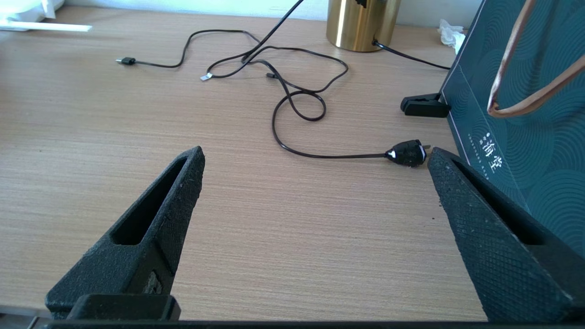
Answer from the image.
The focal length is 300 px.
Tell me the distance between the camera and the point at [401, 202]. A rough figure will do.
Approx. 31 centimeters

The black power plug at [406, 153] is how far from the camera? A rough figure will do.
Approx. 33 centimeters

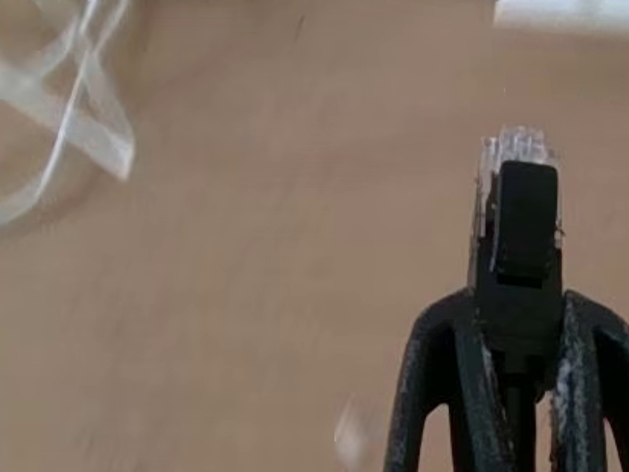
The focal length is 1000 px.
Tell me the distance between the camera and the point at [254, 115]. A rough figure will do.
Approx. 29 centimeters

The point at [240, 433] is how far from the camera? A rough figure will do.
Approx. 25 centimeters

